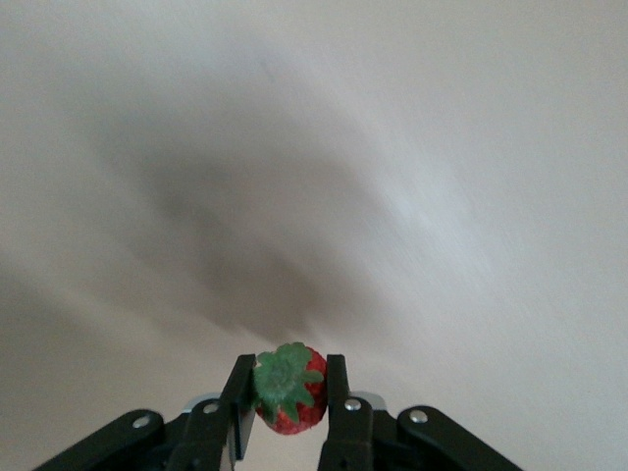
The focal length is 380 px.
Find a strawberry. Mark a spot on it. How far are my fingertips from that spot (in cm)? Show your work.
Where the fingertips would meet: at (291, 375), depth ≈ 16.4 cm
Strawberry: at (288, 373), depth ≈ 13.3 cm
Forward = object depth - fingertip depth = 13.3 - 16.4 = -3.1 cm
Right of the fingertips ≈ 0.1 cm
Down from the fingertips ≈ -1.2 cm
Straight-line distance = √(forward² + right² + down²) = √((-3.1)² + 0.1² + (-1.2)²) = 3.3 cm
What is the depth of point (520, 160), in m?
0.183
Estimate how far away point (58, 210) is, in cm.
19.5
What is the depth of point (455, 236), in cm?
19.1
